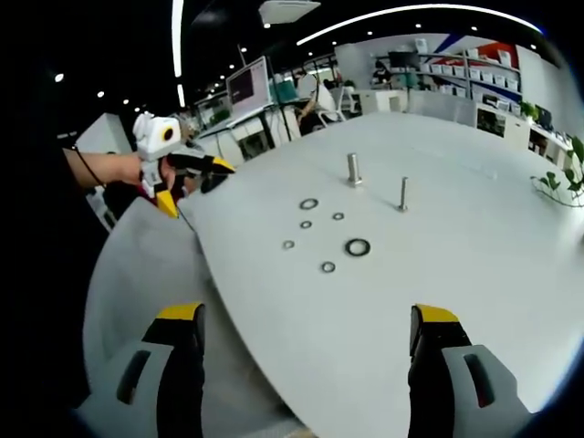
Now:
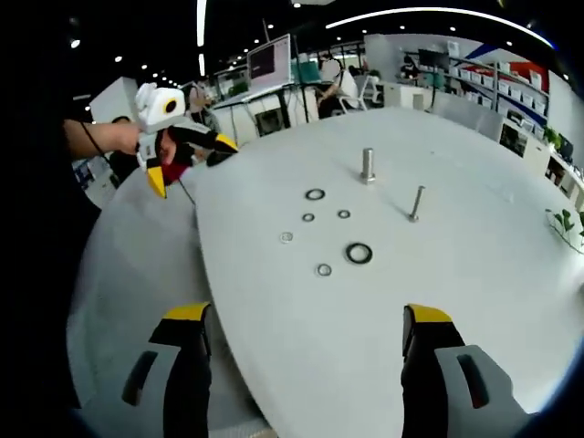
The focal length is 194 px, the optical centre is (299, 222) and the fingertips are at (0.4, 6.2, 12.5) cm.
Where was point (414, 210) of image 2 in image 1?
[402, 200]
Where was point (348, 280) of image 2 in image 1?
[350, 273]
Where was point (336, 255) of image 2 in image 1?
[337, 253]
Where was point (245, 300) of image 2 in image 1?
[258, 308]
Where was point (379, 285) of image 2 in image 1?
[380, 272]
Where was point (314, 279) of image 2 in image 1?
[319, 277]
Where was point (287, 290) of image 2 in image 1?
[296, 291]
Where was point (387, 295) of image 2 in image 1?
[389, 280]
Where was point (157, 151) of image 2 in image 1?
[161, 177]
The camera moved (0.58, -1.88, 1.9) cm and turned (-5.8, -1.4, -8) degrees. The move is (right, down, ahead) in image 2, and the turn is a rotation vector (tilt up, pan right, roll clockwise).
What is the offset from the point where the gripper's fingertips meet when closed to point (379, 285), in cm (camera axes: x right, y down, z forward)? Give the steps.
Match in image 1: (380, 272)
Lens distortion: small
Without the rotation = (380, 272) rotated by (5.8, 1.4, 8) degrees = (377, 263)
Parallax in y = 263 - 285 = -22 px
Pixels from centre = 263 - 222 = 41 px
Depth = (focal length * move down - pixels from centre * move ahead) / parallax = (194 * (-1.88) - 41 * 1.9) / (-22) = (-364.72 - 77.9) / (-22) = -442.62 / (-22) = 20.1 cm
Right of the camera ≈ 9.2 cm
Down from the camera ≈ 7.1 cm
Offset = (right, down, depth) - fingertips = (9.2, 7.1, 20.1) - (0.4, 6.2, 12.5) = (8.8, 0.9, 7.6) cm
Between the fingers? no
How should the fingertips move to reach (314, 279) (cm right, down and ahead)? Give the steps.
Match in image 1: (319, 277)
Lens distortion: small
Without the rotation = (319, 277) rotated by (5.8, 1.4, 8) degrees = (317, 259)
Parallax in y = 259 - 279 = -20 px
Pixels from centre = 259 - 222 = 37 px
Depth = (focal length * move down - pixels from centre * move ahead) / parallax = (194 * (-1.88) - 37 * 1.9) / (-20) = (-364.72 - 70.3) / (-20) = -435.02 / (-20) = 21.8 cm
Right of the camera ≈ 1.8 cm
Down from the camera ≈ 6.6 cm
Offset = (right, down, depth) - fingertips = (1.8, 6.6, 21.8) - (0.4, 6.2, 12.5) = (1.4, 0.4, 9.3) cm
Between the fingers? no
